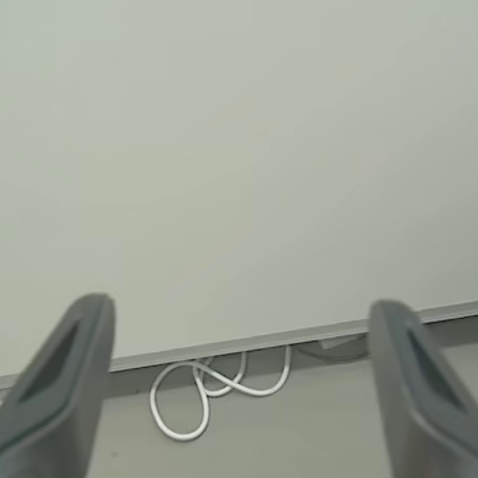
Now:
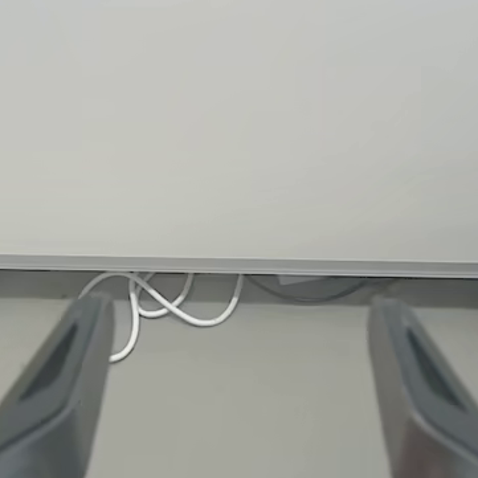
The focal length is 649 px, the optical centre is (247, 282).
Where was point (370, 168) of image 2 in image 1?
[378, 237]
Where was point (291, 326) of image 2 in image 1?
[338, 382]
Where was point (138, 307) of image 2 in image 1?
[204, 390]
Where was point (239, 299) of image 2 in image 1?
[290, 368]
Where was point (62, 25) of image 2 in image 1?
[115, 170]
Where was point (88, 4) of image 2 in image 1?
[133, 151]
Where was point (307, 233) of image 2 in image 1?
[337, 299]
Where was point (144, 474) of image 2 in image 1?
out of view
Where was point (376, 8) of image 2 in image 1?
[358, 114]
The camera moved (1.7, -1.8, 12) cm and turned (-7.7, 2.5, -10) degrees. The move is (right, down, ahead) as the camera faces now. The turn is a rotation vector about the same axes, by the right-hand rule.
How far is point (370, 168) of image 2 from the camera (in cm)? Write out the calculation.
In image 1: (378, 237)
Lens distortion: small
Without the rotation = (378, 237) rotated by (7.7, -2.5, 10) degrees = (364, 171)
Parallax in x = 364 - 370 = -6 px, too small to triangulate
Depth by eye ≈ 62.3 cm
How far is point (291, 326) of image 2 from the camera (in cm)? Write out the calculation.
In image 1: (338, 382)
Lens distortion: small
Without the rotation = (338, 382) rotated by (7.7, -2.5, 10) degrees = (298, 306)
Parallax in y = 306 - 326 = -20 px
Pixels from centre = 306 - 282 = 24 px
Depth = (focal length × move down - pixels from centre × move ahead) / parallax = (649 × (-1.8) - 24 × 12) / (-20) = (-1168.2 - 288) / (-20) = -1456.2 / (-20) = 72.8 cm
